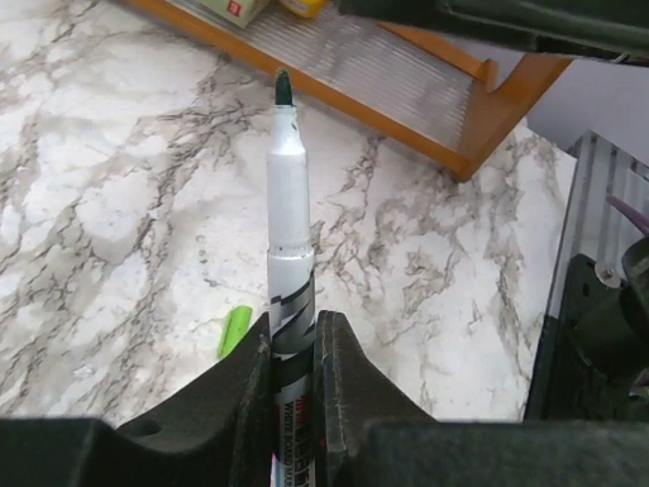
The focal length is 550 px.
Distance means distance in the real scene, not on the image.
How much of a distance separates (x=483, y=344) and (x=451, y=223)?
4.62 inches

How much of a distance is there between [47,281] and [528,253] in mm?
401

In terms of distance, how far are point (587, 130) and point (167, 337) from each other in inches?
22.12

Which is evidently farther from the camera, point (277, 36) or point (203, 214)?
point (277, 36)

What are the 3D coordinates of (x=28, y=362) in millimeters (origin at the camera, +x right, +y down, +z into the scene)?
(-166, 67, 304)

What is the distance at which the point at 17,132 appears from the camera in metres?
0.383

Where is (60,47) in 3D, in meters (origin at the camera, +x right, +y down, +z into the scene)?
(-0.212, -0.157, 0.441)

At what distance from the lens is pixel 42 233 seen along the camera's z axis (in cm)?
34.9

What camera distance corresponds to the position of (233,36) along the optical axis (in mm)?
493

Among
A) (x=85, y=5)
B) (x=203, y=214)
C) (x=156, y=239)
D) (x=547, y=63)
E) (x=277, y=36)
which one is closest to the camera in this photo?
(x=156, y=239)

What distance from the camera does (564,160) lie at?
0.621 meters

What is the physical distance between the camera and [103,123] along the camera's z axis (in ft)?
1.363

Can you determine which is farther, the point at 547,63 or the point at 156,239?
the point at 547,63

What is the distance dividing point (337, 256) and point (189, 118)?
166 millimetres

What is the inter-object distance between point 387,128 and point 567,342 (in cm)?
24.4

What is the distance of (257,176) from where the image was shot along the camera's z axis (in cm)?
44.1

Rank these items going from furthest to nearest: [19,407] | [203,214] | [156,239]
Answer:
1. [203,214]
2. [156,239]
3. [19,407]

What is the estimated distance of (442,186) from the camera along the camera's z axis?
51.8 centimetres

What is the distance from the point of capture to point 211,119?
1.501 feet

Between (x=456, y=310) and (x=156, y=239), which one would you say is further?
(x=456, y=310)

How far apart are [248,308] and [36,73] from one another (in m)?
0.245

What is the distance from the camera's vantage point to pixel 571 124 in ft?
2.184

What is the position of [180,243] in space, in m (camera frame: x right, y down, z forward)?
(-0.100, 0.000, 0.382)
